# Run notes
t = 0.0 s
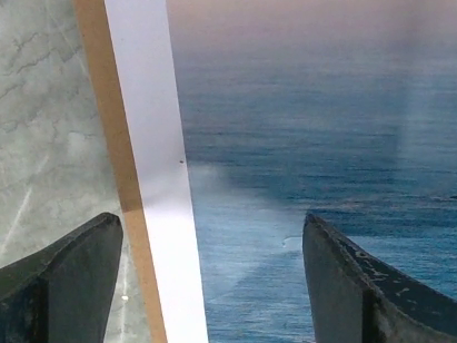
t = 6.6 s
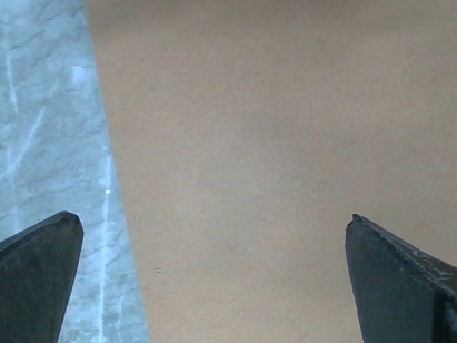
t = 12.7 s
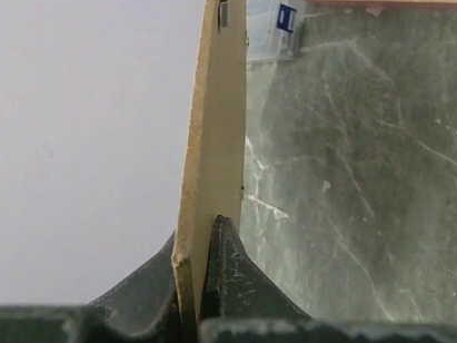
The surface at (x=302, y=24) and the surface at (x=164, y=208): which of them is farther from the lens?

The surface at (x=164, y=208) is deeper.

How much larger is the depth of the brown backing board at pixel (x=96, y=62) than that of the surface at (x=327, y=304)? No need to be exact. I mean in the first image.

25mm more distance.

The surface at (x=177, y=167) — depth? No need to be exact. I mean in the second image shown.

I'd estimate 249mm.

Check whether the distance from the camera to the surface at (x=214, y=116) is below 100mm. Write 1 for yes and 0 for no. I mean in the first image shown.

0

